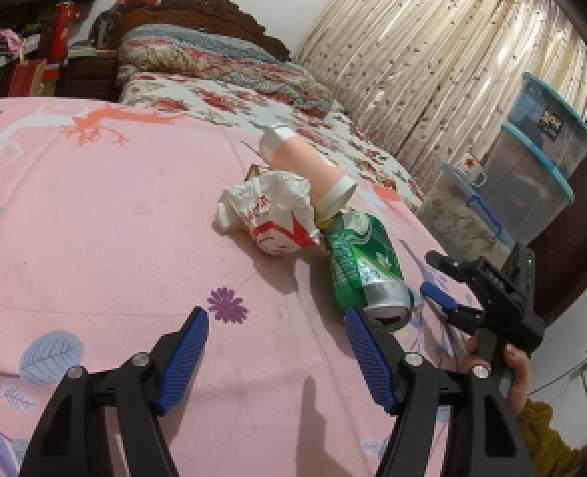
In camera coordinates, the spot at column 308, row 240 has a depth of 6.6 inches.
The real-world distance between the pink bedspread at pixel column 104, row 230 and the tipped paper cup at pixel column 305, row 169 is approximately 6.3 inches.
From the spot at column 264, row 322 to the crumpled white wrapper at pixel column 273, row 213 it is 2.9 inches.
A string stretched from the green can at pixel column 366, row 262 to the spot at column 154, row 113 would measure 16.1 inches.
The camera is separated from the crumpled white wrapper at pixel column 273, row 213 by 6.7 inches.
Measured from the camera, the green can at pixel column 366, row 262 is 6.8 inches away.
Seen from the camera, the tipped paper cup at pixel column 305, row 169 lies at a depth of 7.8 inches.
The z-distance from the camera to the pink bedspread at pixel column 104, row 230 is 5.3 inches.
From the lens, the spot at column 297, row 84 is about 56.0 inches away.
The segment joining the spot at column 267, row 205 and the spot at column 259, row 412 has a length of 5.3 inches.
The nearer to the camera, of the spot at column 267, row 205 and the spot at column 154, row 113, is the spot at column 267, row 205.
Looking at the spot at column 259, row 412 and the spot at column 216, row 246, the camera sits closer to the spot at column 259, row 412.
